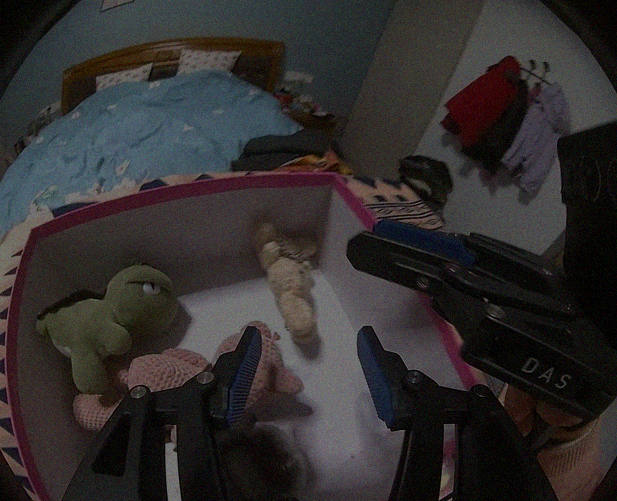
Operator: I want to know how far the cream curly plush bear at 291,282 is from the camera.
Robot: Looks like 20.6cm.
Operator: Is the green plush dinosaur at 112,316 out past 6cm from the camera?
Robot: Yes.
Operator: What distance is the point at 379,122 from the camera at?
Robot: That's 161.5cm.
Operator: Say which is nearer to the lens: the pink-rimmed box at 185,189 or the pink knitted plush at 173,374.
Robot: I'd say the pink knitted plush.
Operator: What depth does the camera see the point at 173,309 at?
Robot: Around 16.2cm.
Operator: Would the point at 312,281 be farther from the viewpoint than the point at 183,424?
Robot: Yes.
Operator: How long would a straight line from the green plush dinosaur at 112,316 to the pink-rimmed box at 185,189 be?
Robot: About 10.7cm apart.
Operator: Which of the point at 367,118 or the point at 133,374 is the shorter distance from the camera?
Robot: The point at 133,374 is the nearer one.
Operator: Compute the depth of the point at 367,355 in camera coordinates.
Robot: It's about 9.6cm away.
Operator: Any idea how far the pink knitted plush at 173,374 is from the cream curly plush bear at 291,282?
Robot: My estimate is 12.3cm.
